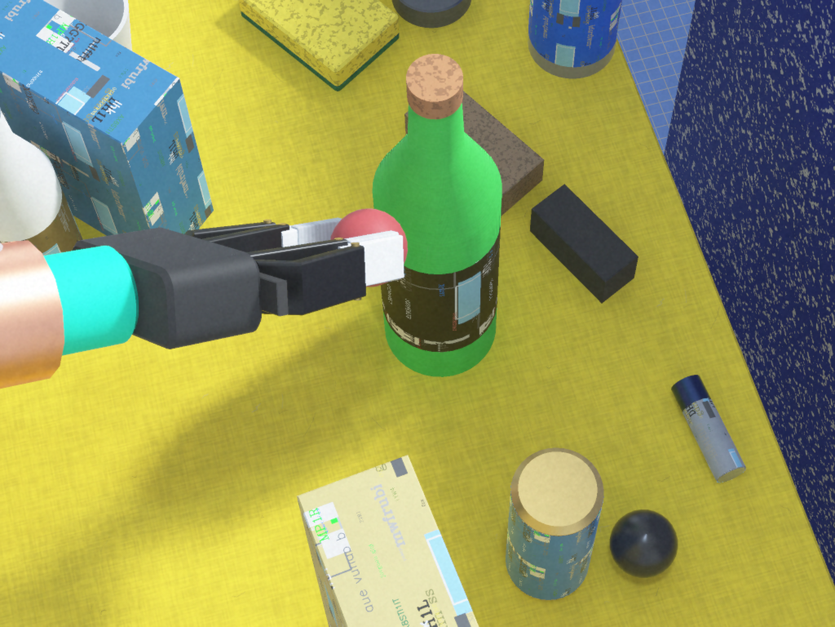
the ball at (643, 544) camera distance ... 106.2 centimeters
depth to the box at (583, 243) ... 116.4 centimeters
the battery at (708, 429) depth ... 111.7 centimeters
depth reading for point (28, 202) ... 105.6 centimeters
the battery at (708, 429) → the can at (552, 522) length ... 18.8 centimeters
line length the ball at (643, 544) to the box at (583, 243) ... 21.6 centimeters
